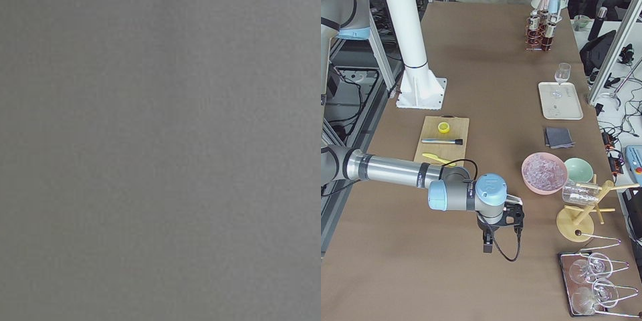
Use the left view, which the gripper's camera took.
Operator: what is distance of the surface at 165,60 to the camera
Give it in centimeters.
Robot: 29.5cm
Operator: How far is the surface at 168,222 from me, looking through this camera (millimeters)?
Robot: 296mm
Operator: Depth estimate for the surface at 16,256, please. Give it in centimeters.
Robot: 28.6cm
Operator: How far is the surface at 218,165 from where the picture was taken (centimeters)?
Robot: 29.9cm
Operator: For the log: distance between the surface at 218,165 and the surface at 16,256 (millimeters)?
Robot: 99mm
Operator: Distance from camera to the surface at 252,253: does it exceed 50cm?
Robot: no
